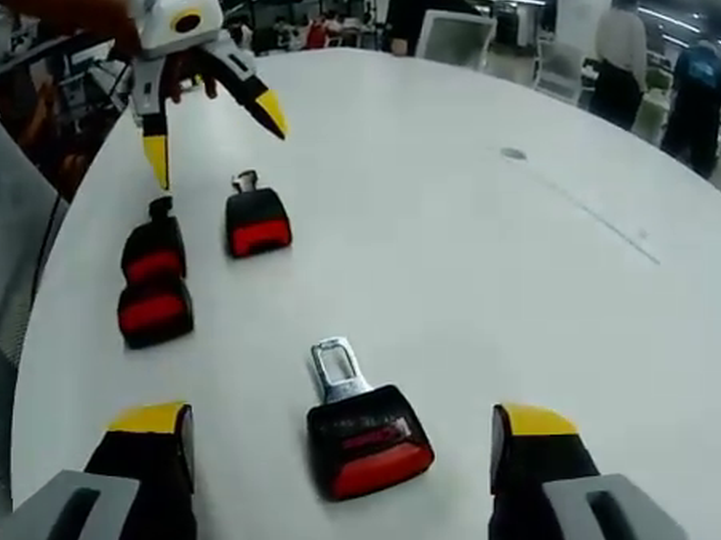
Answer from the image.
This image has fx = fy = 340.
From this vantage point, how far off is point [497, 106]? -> 63.7 cm
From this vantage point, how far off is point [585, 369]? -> 17.8 cm
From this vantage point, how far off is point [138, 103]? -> 22.4 cm
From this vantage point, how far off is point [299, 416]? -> 16.4 cm
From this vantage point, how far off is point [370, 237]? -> 27.9 cm
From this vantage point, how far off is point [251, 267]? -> 25.0 cm
